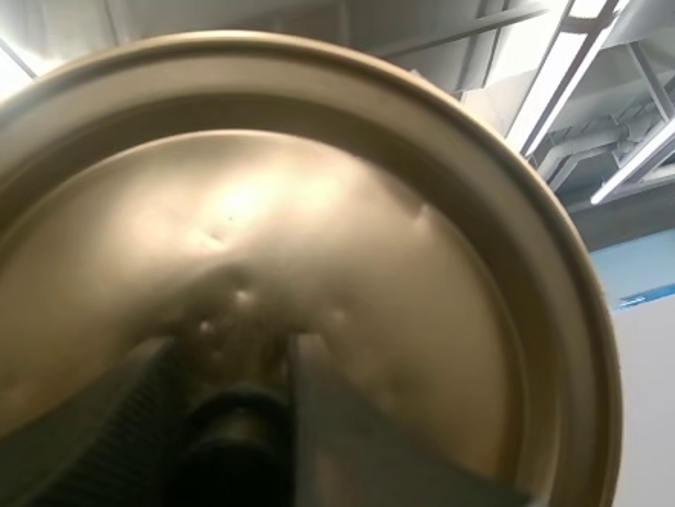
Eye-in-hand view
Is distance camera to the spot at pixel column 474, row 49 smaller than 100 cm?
nope
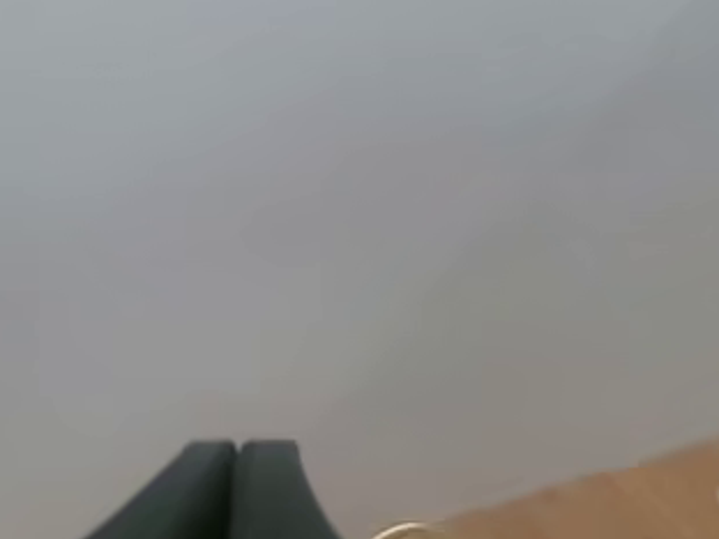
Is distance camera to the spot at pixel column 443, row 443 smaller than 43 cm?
nope
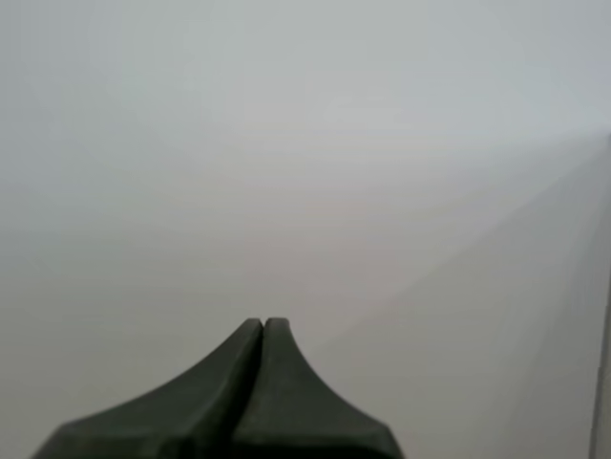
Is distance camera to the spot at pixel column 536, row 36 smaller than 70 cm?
yep
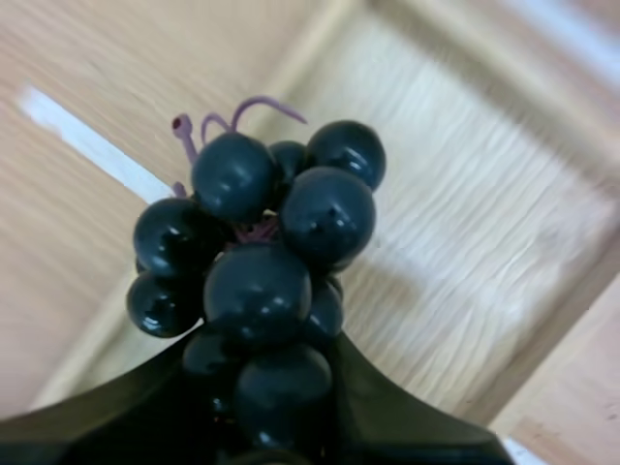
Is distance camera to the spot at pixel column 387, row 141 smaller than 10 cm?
nope
